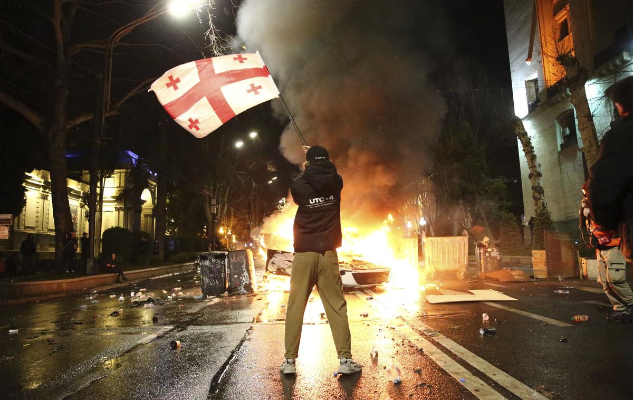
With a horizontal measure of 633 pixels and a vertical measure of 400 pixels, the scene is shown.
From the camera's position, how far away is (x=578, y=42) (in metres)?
20.3

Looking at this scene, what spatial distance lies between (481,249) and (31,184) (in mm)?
27036

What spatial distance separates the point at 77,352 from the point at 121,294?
22.9 feet

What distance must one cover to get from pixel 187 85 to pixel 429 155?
1754cm

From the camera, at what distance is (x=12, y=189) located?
1942 cm

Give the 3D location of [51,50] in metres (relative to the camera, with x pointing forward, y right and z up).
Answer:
(14.94, -9.64, 5.45)

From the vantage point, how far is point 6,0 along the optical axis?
14305mm

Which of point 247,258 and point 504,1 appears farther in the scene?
point 504,1

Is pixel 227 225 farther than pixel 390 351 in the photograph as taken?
Yes

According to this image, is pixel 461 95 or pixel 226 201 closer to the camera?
pixel 461 95

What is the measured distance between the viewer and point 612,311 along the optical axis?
553 cm

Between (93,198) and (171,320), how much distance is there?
915 cm

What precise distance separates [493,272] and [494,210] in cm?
1891

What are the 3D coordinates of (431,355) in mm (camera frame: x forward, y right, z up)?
(3756, 1056, -1423)

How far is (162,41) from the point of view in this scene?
17.7m

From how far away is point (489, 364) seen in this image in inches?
134

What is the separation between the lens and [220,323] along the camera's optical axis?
19.3ft

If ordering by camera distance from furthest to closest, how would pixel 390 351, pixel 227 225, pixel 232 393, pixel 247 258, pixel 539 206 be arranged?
pixel 227 225
pixel 539 206
pixel 247 258
pixel 390 351
pixel 232 393

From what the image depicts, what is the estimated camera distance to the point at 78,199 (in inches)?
1325

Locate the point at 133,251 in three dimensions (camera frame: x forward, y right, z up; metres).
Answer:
(20.83, -9.29, -2.64)

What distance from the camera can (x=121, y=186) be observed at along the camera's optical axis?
39.8 metres

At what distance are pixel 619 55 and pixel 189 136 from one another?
2215 centimetres

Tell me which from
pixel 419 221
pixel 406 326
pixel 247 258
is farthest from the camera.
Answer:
pixel 419 221
